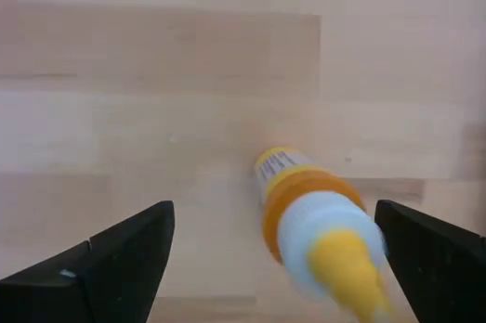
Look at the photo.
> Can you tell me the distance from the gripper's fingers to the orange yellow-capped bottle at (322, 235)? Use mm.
Around 32 mm to the orange yellow-capped bottle at (322, 235).
